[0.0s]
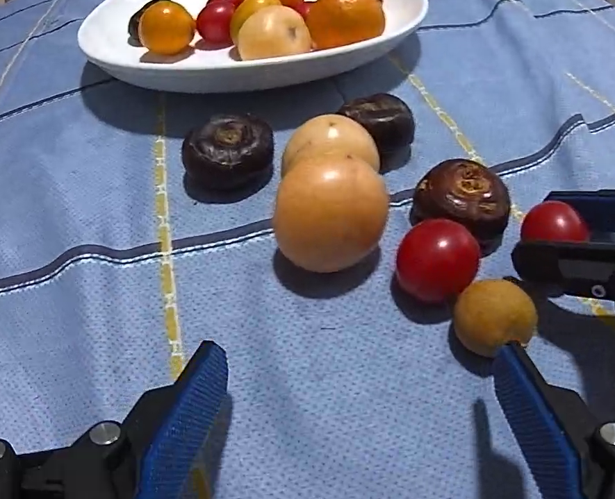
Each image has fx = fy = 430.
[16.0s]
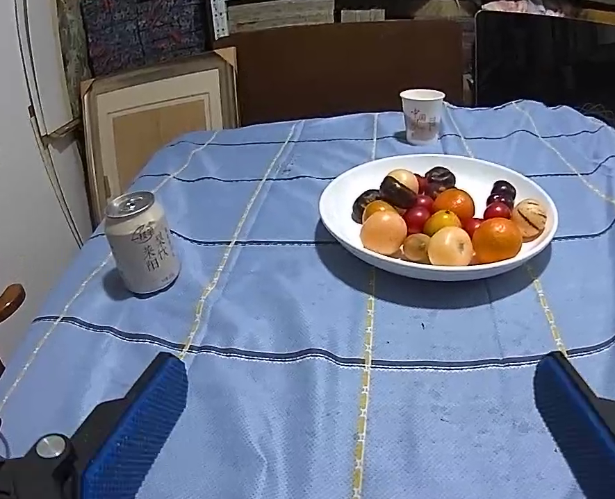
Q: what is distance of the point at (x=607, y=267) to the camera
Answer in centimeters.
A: 35.6
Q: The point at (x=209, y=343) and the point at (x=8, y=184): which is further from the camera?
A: point at (x=8, y=184)
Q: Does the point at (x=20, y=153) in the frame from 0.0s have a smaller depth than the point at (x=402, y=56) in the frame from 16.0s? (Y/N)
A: Y
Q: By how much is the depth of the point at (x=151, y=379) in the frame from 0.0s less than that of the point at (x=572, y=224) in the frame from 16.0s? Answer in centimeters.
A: 29.1
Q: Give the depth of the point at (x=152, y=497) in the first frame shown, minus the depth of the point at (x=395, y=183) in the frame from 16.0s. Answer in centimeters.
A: -36.7
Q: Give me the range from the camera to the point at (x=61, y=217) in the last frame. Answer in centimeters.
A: 147.4
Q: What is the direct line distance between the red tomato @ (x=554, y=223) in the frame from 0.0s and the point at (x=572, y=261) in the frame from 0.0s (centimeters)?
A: 2.2
